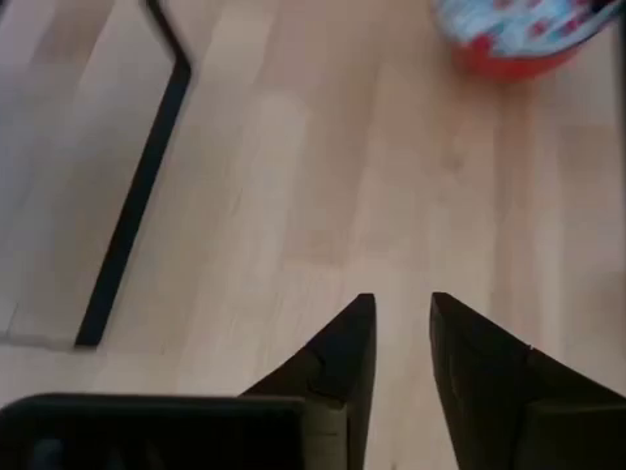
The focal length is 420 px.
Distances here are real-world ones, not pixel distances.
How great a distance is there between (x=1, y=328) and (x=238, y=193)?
171 mm

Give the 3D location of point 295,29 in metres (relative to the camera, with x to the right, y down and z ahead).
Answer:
(-0.014, -0.171, 0.355)

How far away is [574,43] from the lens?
257 millimetres

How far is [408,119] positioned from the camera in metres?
0.316

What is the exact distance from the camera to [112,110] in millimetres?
337

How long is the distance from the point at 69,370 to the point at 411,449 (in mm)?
213

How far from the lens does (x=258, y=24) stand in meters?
0.360

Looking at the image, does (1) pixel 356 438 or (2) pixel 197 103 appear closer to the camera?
(1) pixel 356 438

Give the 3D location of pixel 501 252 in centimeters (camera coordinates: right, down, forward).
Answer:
(12.7, 1.2, 27.4)

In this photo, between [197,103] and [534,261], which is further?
[197,103]

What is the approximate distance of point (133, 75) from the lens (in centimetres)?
34.7

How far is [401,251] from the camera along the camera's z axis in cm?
28.0

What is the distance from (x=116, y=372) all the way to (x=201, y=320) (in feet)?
0.191

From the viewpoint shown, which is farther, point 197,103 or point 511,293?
point 197,103

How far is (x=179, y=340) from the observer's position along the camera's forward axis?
271 millimetres

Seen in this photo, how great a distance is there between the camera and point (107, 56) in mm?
356

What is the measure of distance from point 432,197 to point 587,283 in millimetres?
117

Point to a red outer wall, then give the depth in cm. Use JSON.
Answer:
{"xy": [513, 64], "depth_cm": 27.6}
